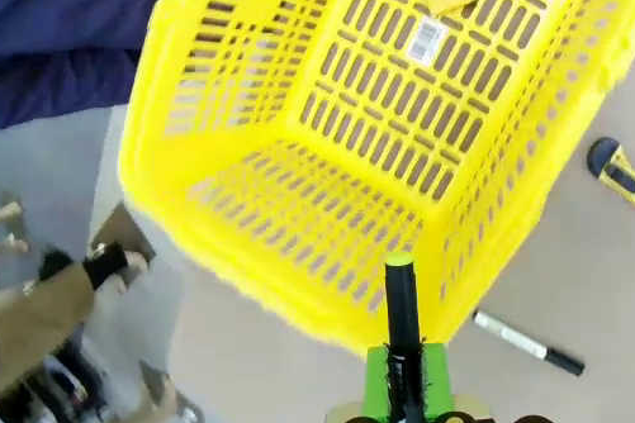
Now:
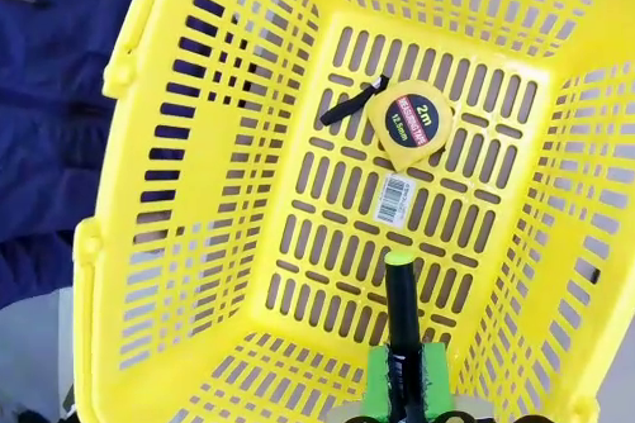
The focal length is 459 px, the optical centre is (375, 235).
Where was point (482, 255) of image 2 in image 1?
[494, 103]
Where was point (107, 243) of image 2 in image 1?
[179, 18]
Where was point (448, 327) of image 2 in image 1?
[453, 163]
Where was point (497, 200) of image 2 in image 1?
[515, 58]
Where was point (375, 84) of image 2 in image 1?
out of view
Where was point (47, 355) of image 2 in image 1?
[83, 196]
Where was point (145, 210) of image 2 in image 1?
[214, 0]
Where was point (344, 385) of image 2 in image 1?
[352, 192]
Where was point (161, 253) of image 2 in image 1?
[220, 40]
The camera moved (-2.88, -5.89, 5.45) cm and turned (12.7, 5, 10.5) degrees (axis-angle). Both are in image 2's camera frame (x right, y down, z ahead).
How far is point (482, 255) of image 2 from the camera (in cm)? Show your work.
Match in image 1: (494, 103)
Lens distortion: too large to triangulate
Estimated depth ~ 35.7 cm
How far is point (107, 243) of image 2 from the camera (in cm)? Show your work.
Match in image 1: (179, 18)
Lens distortion: too large to triangulate
Estimated depth ~ 20.6 cm
